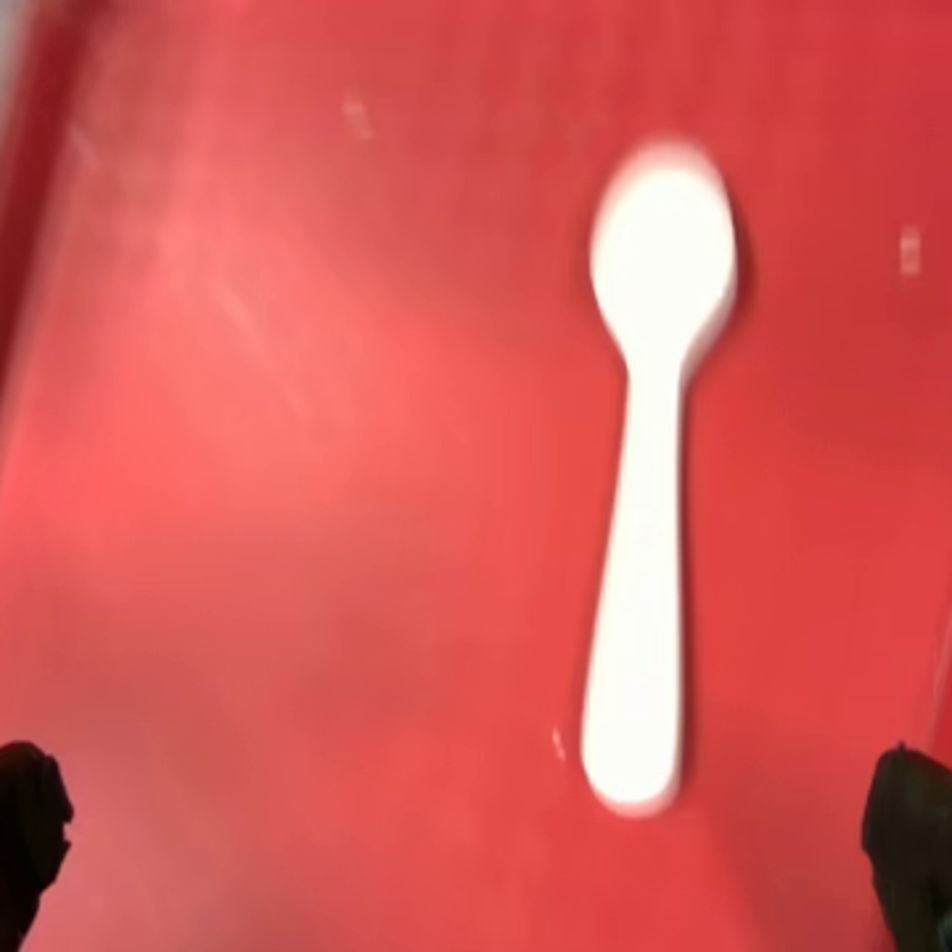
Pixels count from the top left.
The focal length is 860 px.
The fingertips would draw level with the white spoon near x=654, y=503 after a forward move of 11 cm.
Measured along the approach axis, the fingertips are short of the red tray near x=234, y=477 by 15 cm.
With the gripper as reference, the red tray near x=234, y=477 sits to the left.
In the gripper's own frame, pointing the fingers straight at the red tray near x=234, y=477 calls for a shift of 6 cm left and 3 cm down.
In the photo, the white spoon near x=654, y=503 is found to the right of the gripper.
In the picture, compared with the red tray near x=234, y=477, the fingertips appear lower.
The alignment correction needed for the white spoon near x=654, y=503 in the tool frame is 5 cm right and 2 cm down.
